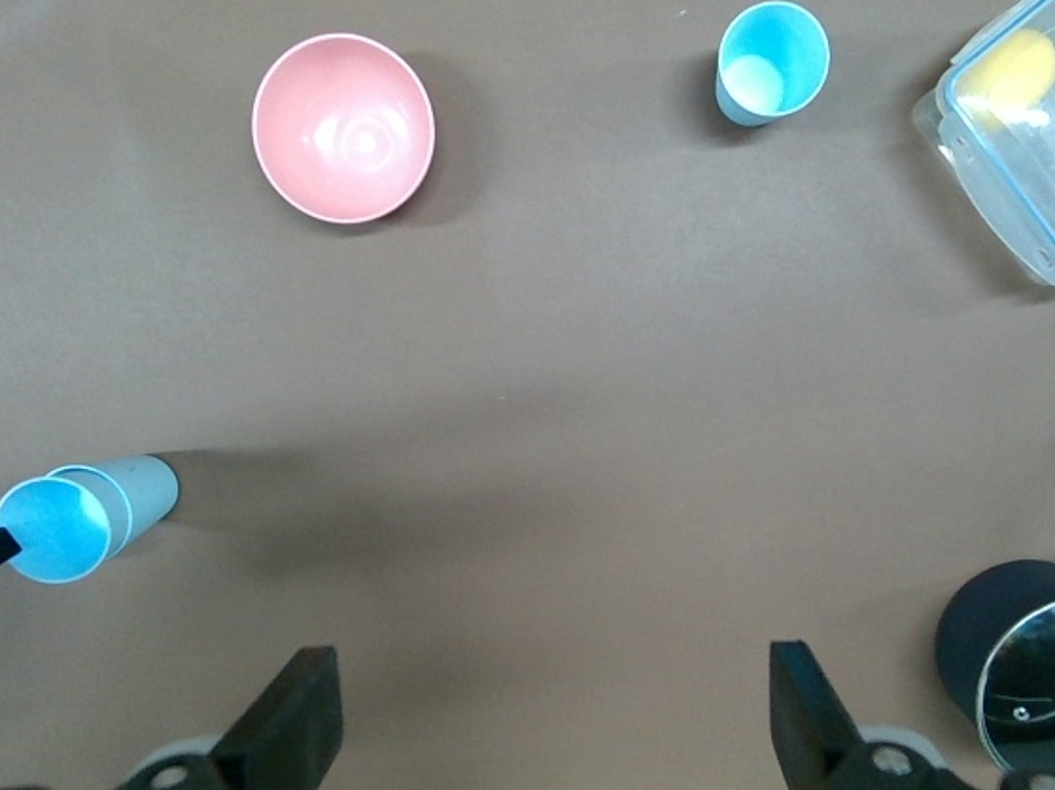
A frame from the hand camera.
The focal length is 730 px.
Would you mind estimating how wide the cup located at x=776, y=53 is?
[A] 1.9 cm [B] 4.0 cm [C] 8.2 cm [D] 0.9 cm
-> [C]
